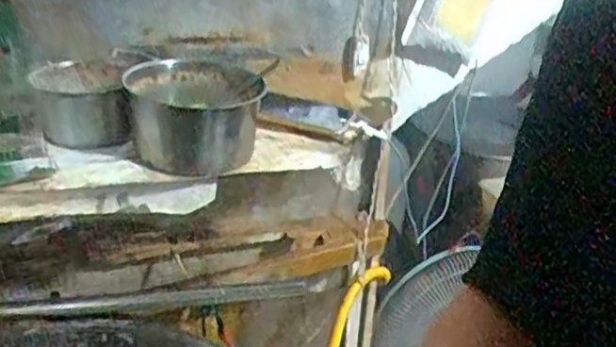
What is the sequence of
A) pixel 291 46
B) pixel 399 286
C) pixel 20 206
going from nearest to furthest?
1. pixel 20 206
2. pixel 291 46
3. pixel 399 286

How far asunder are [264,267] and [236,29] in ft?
1.055

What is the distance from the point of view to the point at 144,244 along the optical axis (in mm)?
917

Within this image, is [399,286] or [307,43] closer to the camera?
[307,43]

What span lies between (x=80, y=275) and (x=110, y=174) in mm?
249

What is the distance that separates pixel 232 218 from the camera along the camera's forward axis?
0.941 m

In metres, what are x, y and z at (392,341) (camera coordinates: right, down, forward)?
(0.154, 0.306, 1.189)

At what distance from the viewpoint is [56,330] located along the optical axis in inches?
30.53

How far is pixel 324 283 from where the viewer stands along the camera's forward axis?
3.442ft

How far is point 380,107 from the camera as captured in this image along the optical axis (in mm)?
919

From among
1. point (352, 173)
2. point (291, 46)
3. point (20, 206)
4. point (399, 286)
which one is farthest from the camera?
point (399, 286)

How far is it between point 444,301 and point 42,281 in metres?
0.704

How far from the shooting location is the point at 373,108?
2.990 feet

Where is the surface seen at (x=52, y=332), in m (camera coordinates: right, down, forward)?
(-0.303, 0.188, 0.774)

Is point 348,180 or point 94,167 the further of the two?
point 348,180

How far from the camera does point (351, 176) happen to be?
0.966 m

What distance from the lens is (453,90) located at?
98.0 centimetres

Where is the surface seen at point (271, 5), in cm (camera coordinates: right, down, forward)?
(-4.3, -19.9, 77.2)

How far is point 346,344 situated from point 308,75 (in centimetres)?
42.3

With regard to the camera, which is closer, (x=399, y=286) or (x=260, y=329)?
(x=260, y=329)

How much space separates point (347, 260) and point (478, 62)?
1.149 feet

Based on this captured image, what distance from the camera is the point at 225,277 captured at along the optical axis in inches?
34.69

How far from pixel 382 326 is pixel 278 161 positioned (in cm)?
51.4
